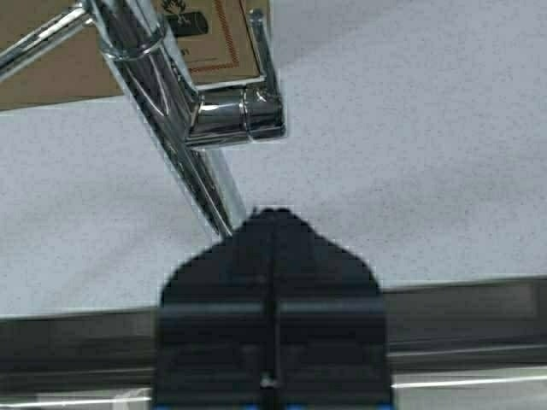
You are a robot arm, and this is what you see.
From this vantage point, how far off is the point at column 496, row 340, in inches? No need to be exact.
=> 22 in
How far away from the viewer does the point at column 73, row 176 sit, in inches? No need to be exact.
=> 22 in
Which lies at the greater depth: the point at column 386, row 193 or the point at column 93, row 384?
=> The point at column 93, row 384
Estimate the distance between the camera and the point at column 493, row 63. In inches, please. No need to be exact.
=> 22 in
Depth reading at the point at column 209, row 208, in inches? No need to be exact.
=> 16 in
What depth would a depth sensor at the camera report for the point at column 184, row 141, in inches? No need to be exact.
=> 13 in
